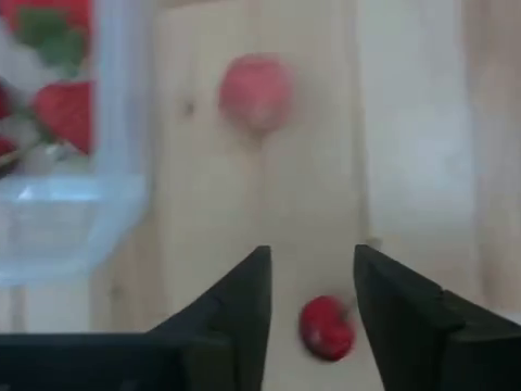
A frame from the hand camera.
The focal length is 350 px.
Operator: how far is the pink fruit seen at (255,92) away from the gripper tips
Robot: 2.7 in.
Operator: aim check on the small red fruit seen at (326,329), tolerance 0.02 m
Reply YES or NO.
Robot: NO.
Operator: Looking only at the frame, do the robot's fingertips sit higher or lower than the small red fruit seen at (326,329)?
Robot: Higher.
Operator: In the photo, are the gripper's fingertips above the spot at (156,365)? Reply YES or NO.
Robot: YES.
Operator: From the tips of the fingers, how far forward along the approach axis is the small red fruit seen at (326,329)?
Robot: 0.6 in.
